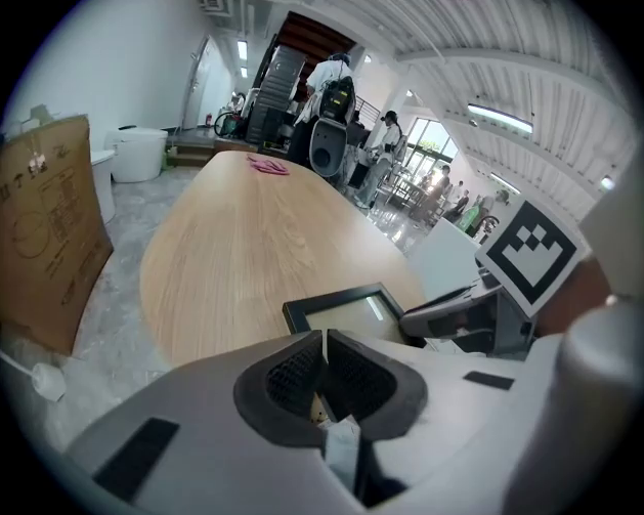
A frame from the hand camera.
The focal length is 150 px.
Estimate the distance between the camera and pixel x=190, y=190. Tell me briefly.
Answer:
Approximately 9.4 inches.
Estimate the distance between the camera and pixel x=440, y=254. Tell me briefly.
Answer:
Approximately 29.5 inches.
Estimate the distance between the camera and pixel x=445, y=306. Tell me briefly.
Answer:
Approximately 4.7 inches.
Estimate the distance between the camera and pixel x=333, y=131. Tell me briefly.
Answer:
Approximately 40.9 inches.
Estimate the distance between the camera and pixel x=288, y=137. Tell me briefly.
Answer:
Approximately 86.7 inches.
Estimate the distance between the camera and pixel x=360, y=248. Tell me briefly.
Answer:
Approximately 12.1 inches.
